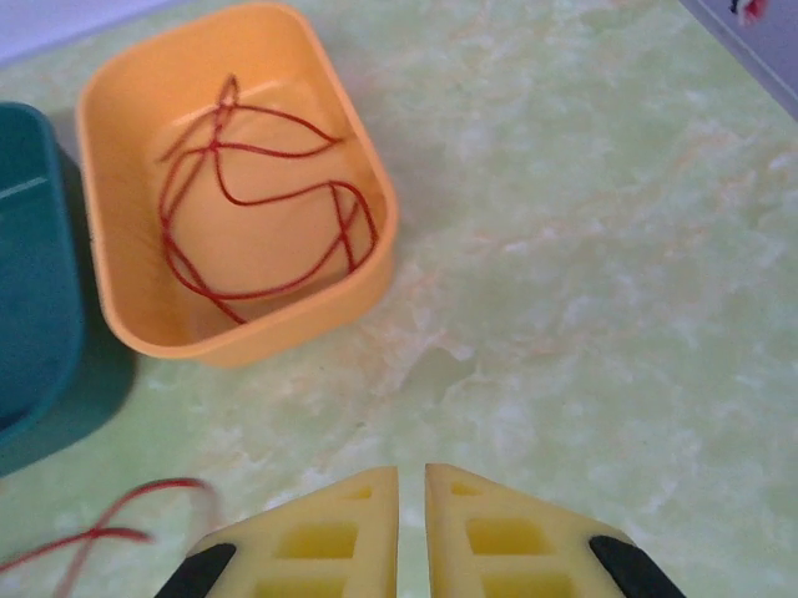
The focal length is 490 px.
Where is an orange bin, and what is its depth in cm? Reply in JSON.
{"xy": [165, 96], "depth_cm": 36.1}
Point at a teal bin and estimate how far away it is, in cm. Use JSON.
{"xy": [40, 199], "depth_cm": 36.8}
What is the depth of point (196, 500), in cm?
27.1
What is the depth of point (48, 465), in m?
0.29
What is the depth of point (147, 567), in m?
0.26
